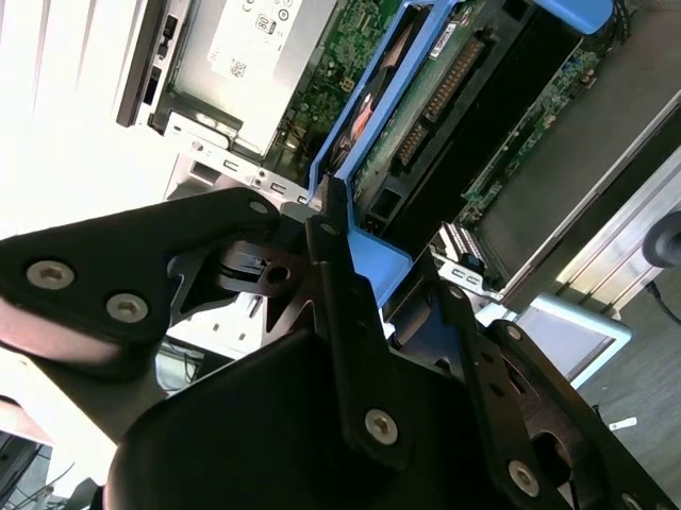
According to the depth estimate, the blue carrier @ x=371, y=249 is 5 in from the camera.
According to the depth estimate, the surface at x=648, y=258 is 21 in from the camera.
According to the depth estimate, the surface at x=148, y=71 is 11 in from the camera.
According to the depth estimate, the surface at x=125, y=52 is 17 in from the camera.
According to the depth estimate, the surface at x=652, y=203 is 20 in from the camera.
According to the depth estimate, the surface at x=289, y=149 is 16 in from the camera.
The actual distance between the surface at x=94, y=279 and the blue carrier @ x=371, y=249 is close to 3 in.
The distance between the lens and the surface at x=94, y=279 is 3 in.
